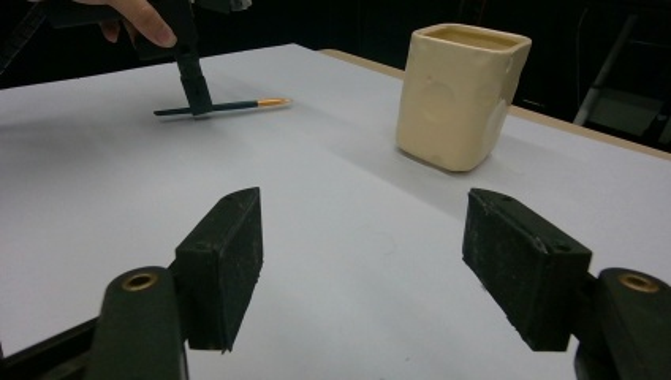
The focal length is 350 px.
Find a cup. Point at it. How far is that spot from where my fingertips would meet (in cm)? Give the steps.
Where the fingertips would meet: at (362, 209), depth ≈ 11.2 cm
Cup: at (467, 59), depth ≈ 25.3 cm
Forward = object depth − fingertip depth = 25.3 − 11.2 = 14.1 cm
Right of the fingertips ≈ 8.9 cm
Down from the fingertips ≈ -10.3 cm
Distance = √(forward² + right² + down²) = √(14.1² + 8.9² + (-10.3)²) = 19.6 cm
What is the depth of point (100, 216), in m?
0.245
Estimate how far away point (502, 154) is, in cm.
34.9
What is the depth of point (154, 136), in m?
0.342
